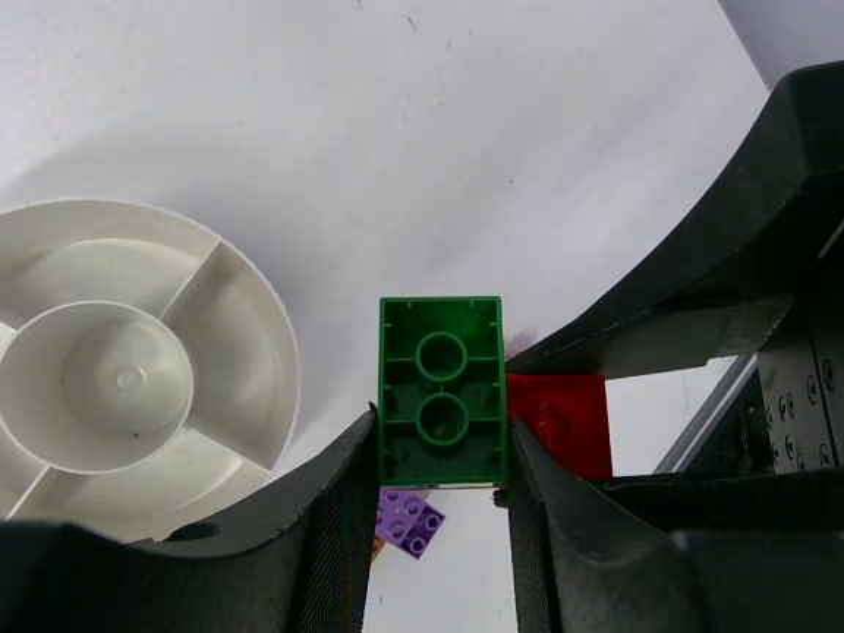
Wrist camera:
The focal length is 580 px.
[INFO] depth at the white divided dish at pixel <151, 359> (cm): 29
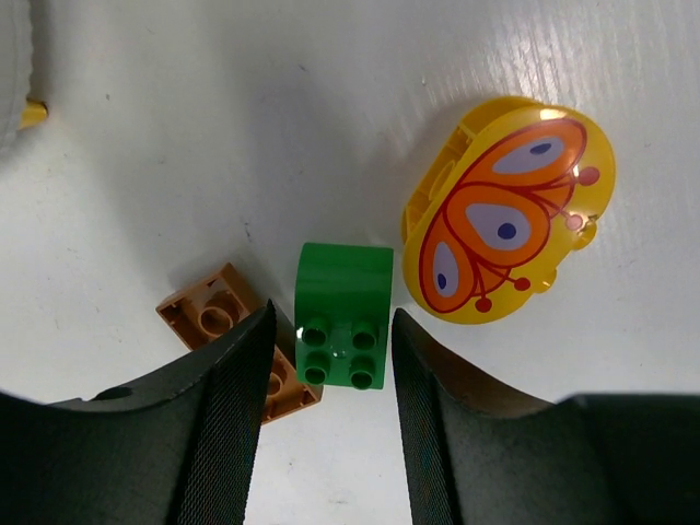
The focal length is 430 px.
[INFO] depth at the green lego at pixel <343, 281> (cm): 14
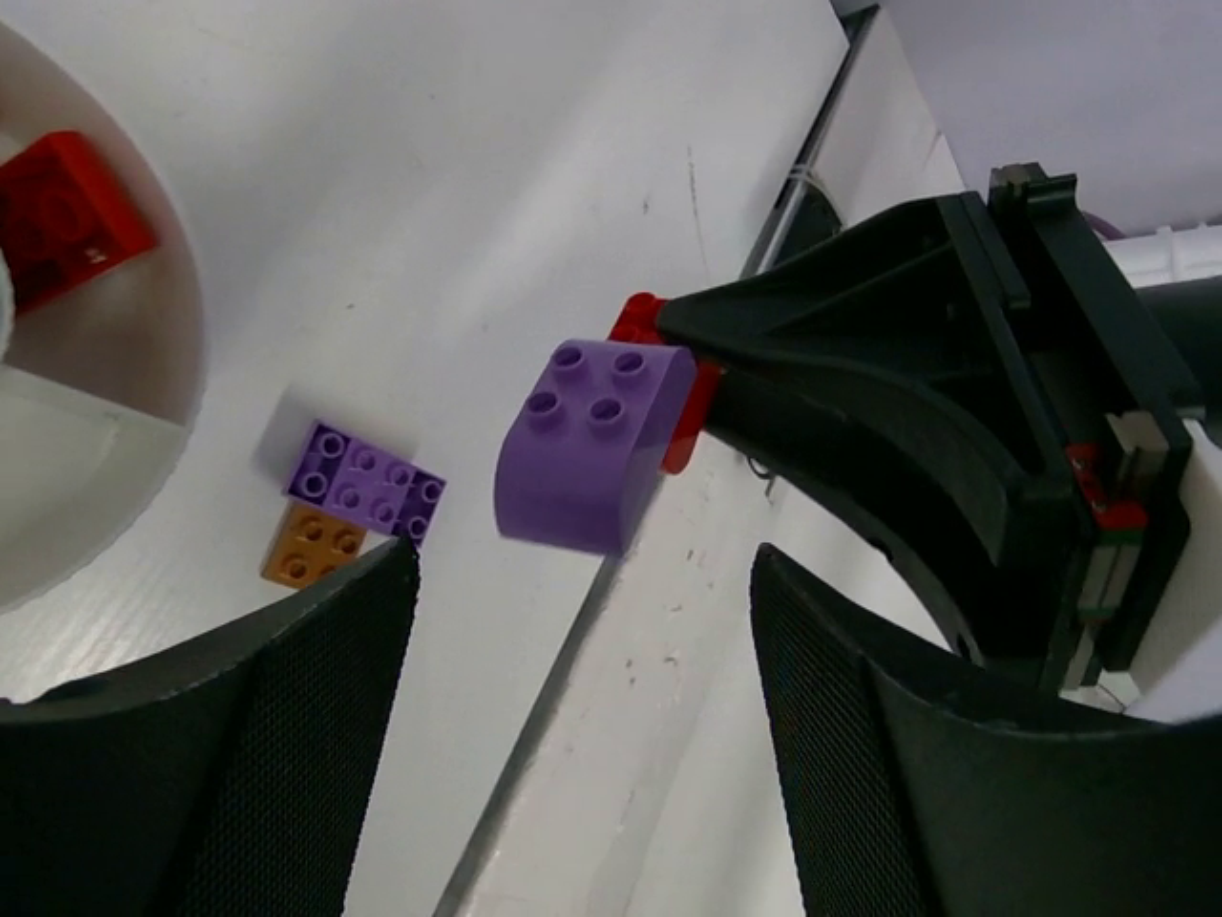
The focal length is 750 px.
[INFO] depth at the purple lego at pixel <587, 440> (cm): 17
